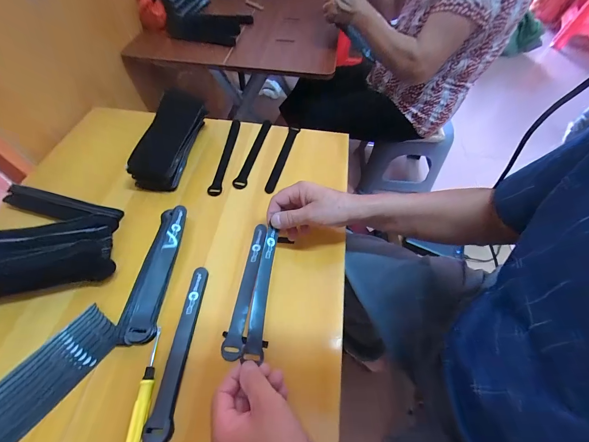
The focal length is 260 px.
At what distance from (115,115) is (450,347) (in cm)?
72.5

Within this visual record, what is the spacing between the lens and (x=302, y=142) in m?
0.57

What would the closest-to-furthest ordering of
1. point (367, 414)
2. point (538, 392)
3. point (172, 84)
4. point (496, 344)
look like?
point (538, 392) < point (496, 344) < point (367, 414) < point (172, 84)

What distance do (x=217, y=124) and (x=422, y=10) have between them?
572 millimetres

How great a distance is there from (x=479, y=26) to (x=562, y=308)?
629 millimetres

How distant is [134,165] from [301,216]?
11.66 inches

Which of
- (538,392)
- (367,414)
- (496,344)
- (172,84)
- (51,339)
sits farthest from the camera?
(172,84)

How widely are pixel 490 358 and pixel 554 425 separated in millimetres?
85

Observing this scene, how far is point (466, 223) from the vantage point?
0.37 metres

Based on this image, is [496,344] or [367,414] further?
[367,414]

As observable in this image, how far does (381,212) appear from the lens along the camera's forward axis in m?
0.36

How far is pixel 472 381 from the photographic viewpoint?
301 millimetres

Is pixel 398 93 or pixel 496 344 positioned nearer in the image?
pixel 496 344

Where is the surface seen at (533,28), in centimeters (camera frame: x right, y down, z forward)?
(155.6, -125.3, 169.8)

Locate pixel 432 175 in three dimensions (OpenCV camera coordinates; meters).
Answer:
(0.531, -0.176, 1.000)

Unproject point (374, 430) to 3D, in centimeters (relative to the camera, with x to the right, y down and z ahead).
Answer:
(20.4, 53.6, 66.7)

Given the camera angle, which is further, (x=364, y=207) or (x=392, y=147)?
(x=392, y=147)

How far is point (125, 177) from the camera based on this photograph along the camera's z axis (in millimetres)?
474

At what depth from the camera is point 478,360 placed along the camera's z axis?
0.30 m

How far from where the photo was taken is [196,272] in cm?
38.2

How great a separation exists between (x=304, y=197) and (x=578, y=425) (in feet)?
1.05

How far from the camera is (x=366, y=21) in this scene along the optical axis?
0.65 metres

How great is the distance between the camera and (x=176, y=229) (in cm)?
39.8
